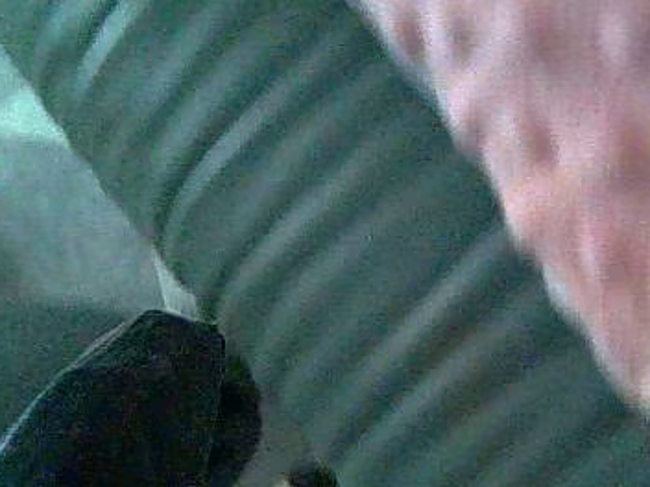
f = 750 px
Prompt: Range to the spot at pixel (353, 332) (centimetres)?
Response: 18.5 cm

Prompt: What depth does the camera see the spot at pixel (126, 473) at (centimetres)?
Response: 7.3 cm

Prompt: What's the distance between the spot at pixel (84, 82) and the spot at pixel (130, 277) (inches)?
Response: 22.9 in

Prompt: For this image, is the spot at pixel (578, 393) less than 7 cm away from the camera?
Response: no

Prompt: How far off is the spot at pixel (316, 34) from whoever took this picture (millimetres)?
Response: 200 mm

